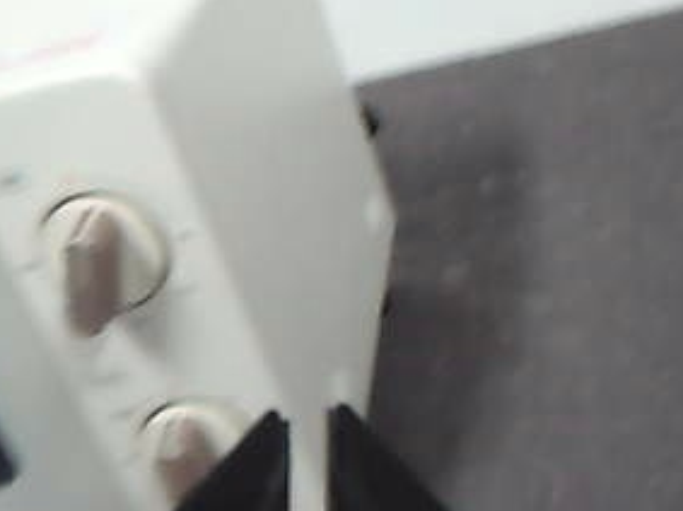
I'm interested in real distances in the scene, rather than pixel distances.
1. How distant is the spot at pixel 532,314 from the spot at pixel 182,150?
23.9 cm
2. Tell which is farther away: the spot at pixel 488,136 or the spot at pixel 47,121.
The spot at pixel 488,136
3. how far away is the spot at pixel 88,341 from the camera in this shot
31.9 cm
4. Looking from the camera, how much further away is the spot at pixel 368,196 than the spot at pixel 182,150?
18.5 cm
5. Camera distance of the spot at pixel 493,333?
47.6 cm
6. How far away does the spot at pixel 532,314 sit from the point where this was shot?
48.0 cm
